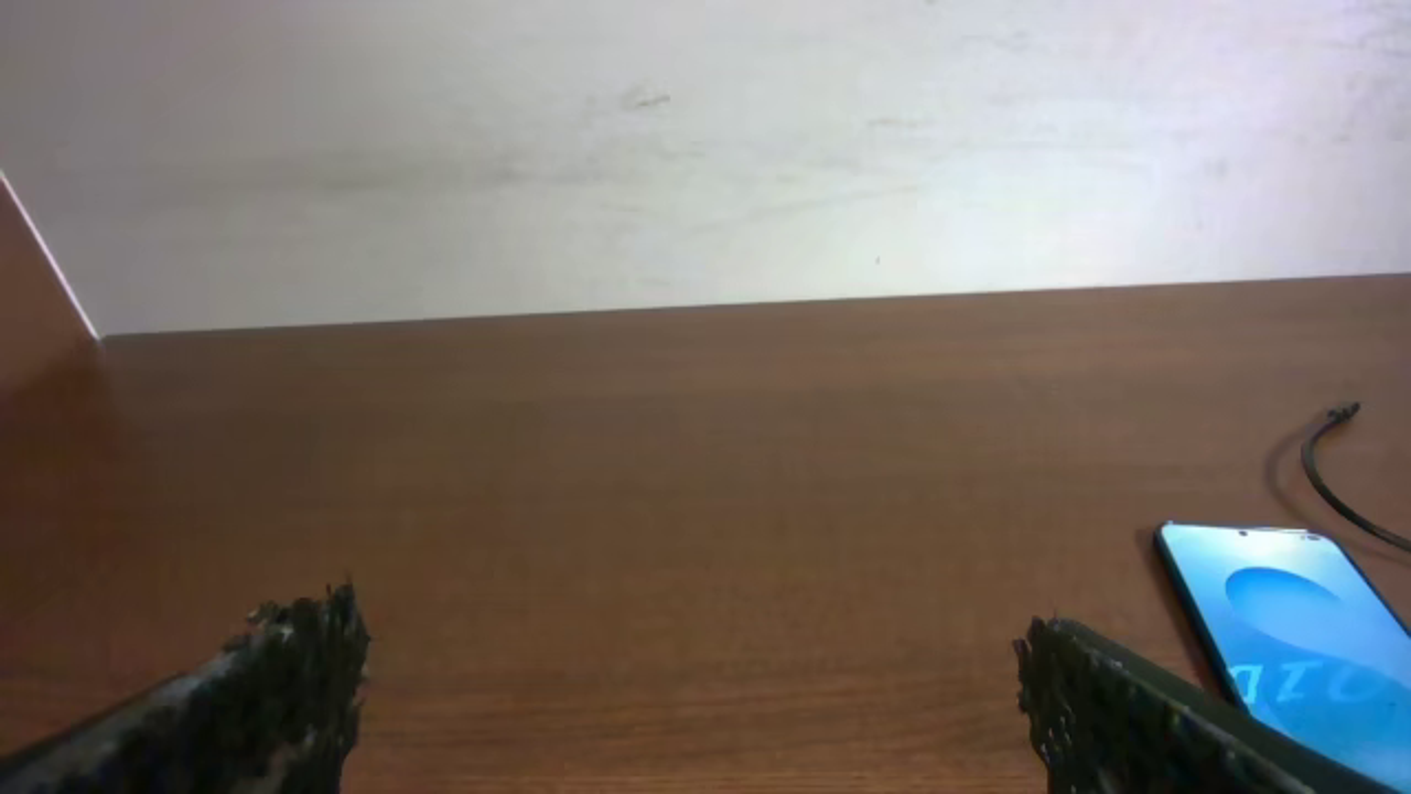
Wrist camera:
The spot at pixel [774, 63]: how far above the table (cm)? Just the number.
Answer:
19.1
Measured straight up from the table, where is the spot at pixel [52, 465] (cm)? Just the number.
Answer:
0.0
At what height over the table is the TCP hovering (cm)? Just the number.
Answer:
17.5
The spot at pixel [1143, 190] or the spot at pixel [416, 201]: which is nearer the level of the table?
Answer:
spot at pixel [1143, 190]
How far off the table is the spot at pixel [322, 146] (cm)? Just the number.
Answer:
15.2
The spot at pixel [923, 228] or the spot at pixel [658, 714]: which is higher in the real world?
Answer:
spot at pixel [923, 228]
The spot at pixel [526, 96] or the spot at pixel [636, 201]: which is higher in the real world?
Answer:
spot at pixel [526, 96]
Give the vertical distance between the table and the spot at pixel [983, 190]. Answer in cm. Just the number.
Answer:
8.9
